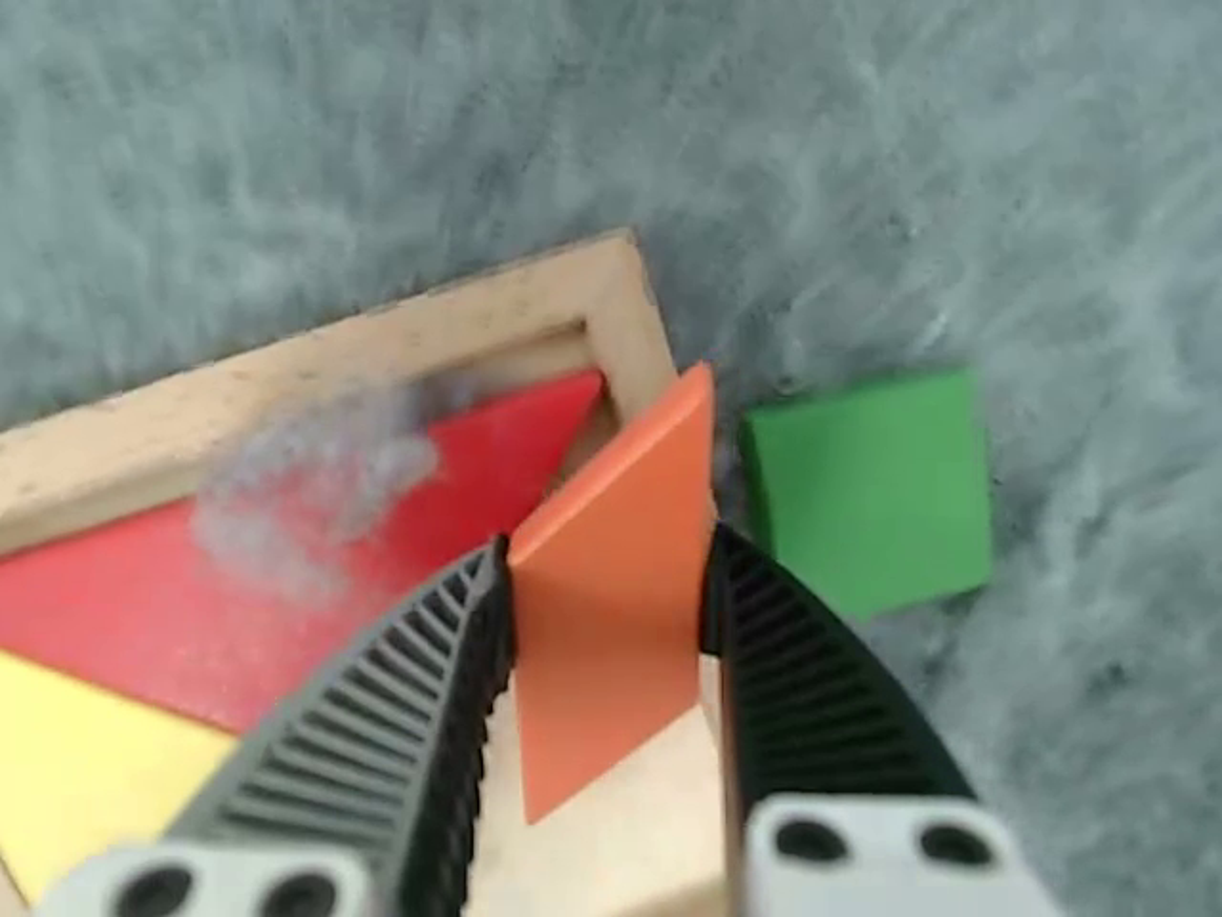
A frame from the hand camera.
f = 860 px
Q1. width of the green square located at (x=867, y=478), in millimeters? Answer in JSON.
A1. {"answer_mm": 34}

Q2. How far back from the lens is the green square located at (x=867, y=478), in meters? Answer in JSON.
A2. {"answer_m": 0.124}

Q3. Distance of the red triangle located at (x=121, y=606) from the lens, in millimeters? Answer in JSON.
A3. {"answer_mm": 115}

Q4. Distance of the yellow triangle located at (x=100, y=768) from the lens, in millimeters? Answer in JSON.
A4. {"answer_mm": 119}

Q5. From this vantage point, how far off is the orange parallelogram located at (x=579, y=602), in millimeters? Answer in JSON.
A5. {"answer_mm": 117}

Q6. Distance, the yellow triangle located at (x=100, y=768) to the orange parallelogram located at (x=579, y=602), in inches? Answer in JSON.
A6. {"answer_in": 2.8}

